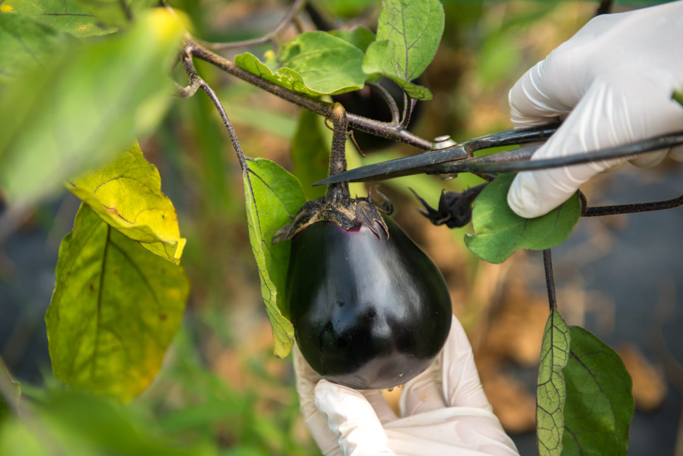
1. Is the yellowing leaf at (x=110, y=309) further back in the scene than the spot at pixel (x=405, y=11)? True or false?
True.
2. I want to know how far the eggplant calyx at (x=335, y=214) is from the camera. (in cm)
36.0 cm.
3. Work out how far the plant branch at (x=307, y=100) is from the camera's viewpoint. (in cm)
35.4 cm.
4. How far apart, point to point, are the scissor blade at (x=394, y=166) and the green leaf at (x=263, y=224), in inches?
2.9 in.
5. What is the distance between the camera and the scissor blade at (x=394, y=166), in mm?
353 mm.
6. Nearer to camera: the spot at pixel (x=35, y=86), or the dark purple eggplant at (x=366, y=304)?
The spot at pixel (x=35, y=86).
